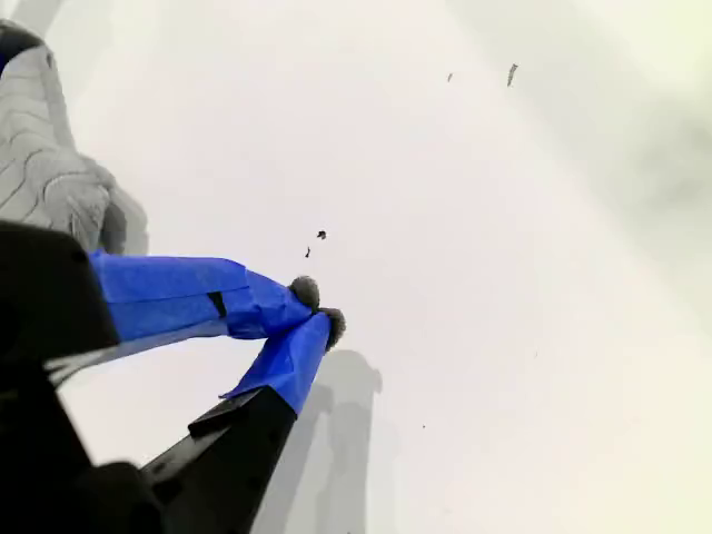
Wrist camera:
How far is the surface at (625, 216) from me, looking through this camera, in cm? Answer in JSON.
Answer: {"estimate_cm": 14.5}
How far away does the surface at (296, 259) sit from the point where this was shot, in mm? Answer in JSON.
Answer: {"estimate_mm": 185}
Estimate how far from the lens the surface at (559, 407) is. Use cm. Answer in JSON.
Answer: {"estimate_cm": 13.3}
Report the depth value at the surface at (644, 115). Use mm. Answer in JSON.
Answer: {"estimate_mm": 153}
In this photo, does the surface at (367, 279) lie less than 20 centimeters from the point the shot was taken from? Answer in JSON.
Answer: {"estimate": true}
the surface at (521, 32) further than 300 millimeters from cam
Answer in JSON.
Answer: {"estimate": false}
